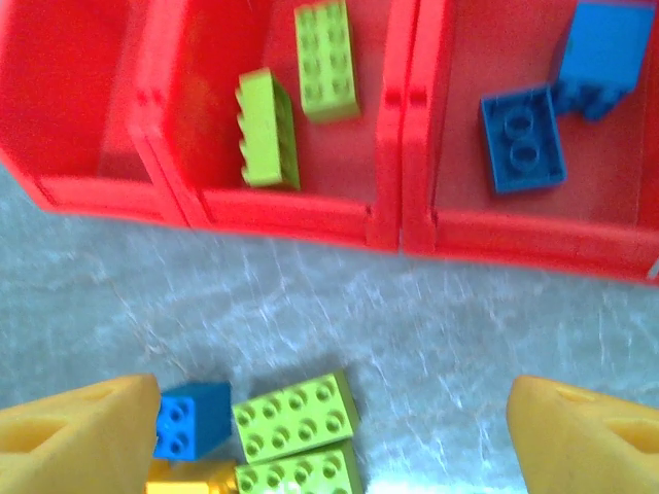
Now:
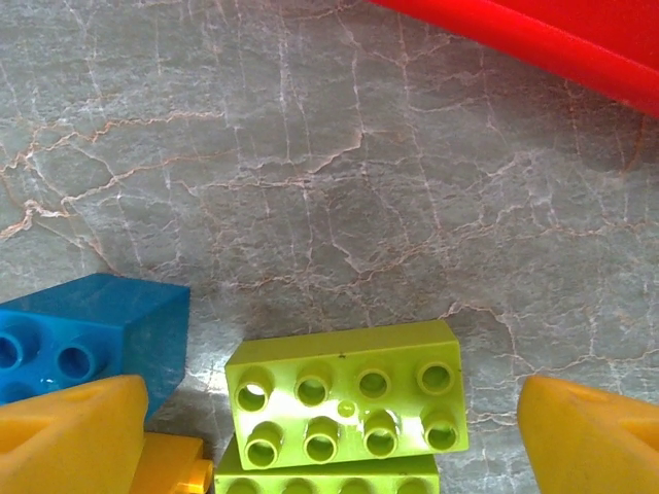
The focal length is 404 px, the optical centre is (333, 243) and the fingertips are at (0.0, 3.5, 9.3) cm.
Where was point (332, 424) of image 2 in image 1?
[282, 429]
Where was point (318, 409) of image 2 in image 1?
[275, 422]
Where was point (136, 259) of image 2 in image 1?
[196, 366]
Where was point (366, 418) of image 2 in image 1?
[298, 423]
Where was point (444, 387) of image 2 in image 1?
[330, 398]
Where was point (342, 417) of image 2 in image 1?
[287, 424]
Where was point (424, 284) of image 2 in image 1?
[329, 351]
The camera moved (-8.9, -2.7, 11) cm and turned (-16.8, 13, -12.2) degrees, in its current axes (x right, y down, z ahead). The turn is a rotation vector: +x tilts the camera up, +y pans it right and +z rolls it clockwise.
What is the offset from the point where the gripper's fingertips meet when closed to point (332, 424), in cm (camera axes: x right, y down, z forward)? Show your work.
Match in image 1: (282, 429)
Lens distortion: small
Without the rotation = (282, 429) rotated by (16.8, -13, 12.2) degrees = (167, 283)
Disparity in x = 167 - 332 = -165 px
Pixels from centre = 167 - 333 = -166 px
Depth = (focal length * move right - pixels from centre * move ahead) / disparity = (404 * (-8.9) - (-166) * 11) / (-165) = (-3595.6 - (-1826)) / (-165) = -1769.6 / (-165) = 10.7 cm
Right of the camera = (x - centre x) * depth / focal length = (332 - 333) * 10.7 / 404 = 0.0 cm
Down from the camera = (y - centre y) * depth / focal length = (424 - 243) * 10.7 / 404 = 4.8 cm
From the fingertips = (right, down, depth) - fingertips = (0.0, 4.8, 10.7) - (0.0, 3.5, 9.3) = (0.0, 1.3, 1.4) cm
Between the fingers? maybe
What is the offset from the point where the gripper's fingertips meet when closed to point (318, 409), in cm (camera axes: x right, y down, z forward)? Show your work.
Match in image 1: (275, 422)
Lens distortion: small
Without the rotation = (275, 422) rotated by (16.8, -13, 12.2) degrees = (160, 275)
Disparity in x = 160 - 318 = -158 px
Pixels from centre = 160 - 333 = -173 px
Depth = (focal length * move right - pixels from centre * move ahead) / disparity = (404 * (-8.9) - (-173) * 11) / (-158) = (-3595.6 - (-1903)) / (-158) = -1692.6 / (-158) = 10.7 cm
Right of the camera = (x - centre x) * depth / focal length = (318 - 333) * 10.7 / 404 = -0.4 cm
Down from the camera = (y - centre y) * depth / focal length = (409 - 243) * 10.7 / 404 = 4.4 cm
From the fingertips = (right, down, depth) - fingertips = (-0.4, 4.4, 10.7) - (0.0, 3.5, 9.3) = (-0.4, 0.9, 1.4) cm
Between the fingers? maybe
